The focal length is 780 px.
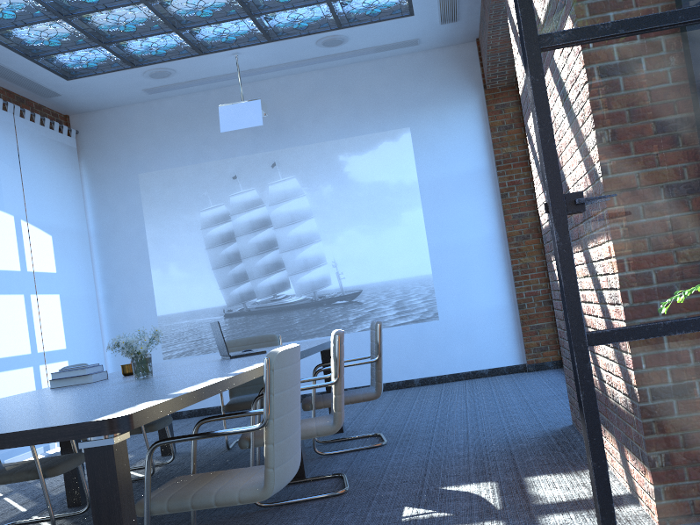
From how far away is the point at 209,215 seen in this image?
973 centimetres

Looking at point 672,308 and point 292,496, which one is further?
point 292,496

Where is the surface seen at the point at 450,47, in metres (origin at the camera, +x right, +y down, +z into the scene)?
(1.21, -2.59, 9.39)

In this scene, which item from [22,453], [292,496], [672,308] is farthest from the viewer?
[22,453]

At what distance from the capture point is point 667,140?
6.90 feet

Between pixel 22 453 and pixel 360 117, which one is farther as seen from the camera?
pixel 360 117

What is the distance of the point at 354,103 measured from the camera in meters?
9.53

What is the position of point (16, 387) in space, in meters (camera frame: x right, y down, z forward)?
(-3.32, 1.24, 7.83)

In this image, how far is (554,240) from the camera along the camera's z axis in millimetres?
2125

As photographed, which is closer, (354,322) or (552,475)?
(552,475)

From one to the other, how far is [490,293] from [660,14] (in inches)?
284

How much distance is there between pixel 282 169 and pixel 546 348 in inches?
151

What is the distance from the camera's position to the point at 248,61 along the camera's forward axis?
352 inches

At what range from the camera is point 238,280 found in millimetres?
9650

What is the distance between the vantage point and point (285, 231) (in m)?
9.59

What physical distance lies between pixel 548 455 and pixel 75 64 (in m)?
6.40

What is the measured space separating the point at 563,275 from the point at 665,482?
622 millimetres

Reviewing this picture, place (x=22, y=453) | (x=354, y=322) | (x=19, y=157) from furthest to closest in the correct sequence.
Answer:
1. (x=354, y=322)
2. (x=19, y=157)
3. (x=22, y=453)

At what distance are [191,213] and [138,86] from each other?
5.37ft

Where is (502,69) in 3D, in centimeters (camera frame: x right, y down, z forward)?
(173, -218, 877)

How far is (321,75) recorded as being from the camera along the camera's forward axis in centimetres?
960

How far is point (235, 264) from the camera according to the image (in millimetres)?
9664

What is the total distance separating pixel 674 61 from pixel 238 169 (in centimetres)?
795
